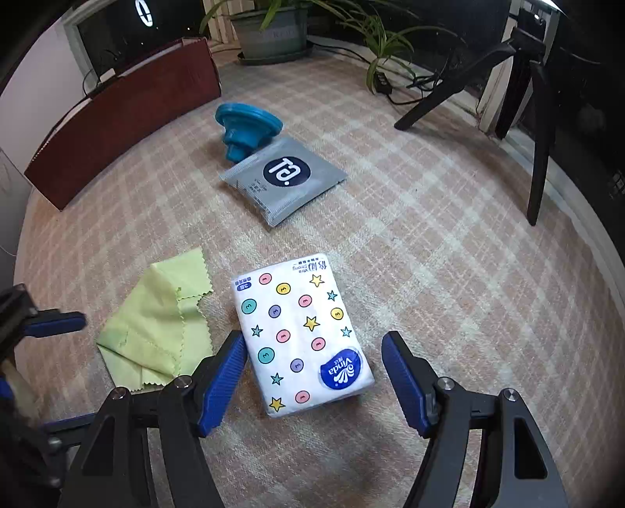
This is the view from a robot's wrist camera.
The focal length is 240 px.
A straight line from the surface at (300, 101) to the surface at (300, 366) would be 28.3 centimetres long.
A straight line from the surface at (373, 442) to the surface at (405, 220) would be 15.0 centimetres long.
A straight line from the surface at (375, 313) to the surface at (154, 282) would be 15.3 centimetres long.
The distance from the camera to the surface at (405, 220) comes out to 16.5 centimetres.
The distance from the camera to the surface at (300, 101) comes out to 23.9 centimetres.
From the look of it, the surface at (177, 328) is 13.6 centimetres from the camera.
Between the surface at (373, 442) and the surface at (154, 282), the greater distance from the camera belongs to the surface at (154, 282).
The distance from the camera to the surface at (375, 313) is 14.0 centimetres.
